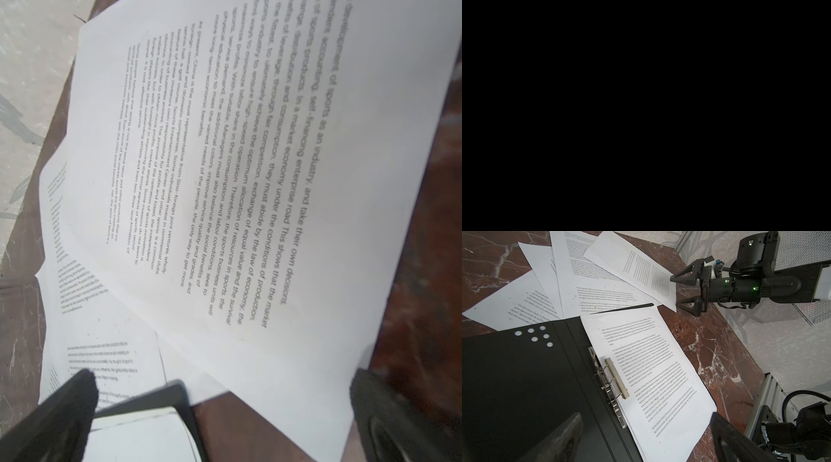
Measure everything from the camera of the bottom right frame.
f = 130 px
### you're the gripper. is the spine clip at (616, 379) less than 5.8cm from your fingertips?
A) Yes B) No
B

